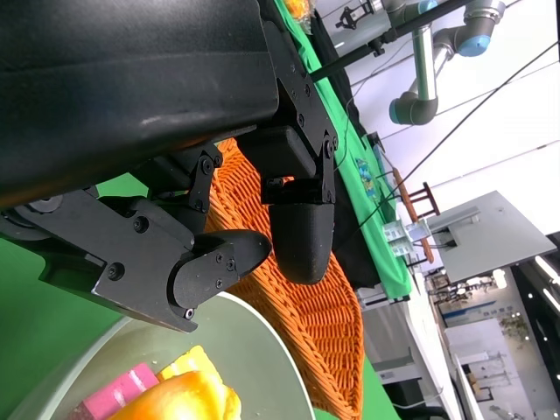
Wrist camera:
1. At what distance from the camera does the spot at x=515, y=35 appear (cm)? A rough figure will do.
Depth: 157 cm.
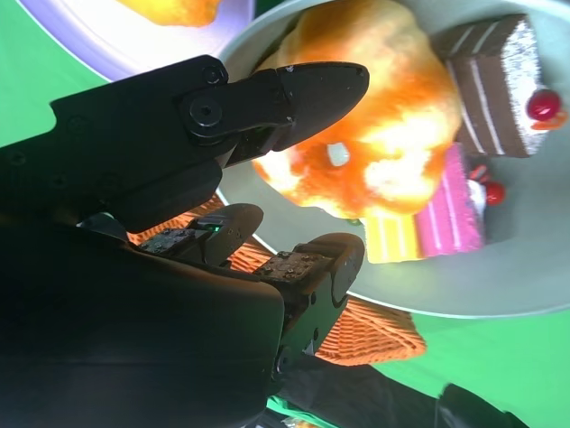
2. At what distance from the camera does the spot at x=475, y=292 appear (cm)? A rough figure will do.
Depth: 22 cm.
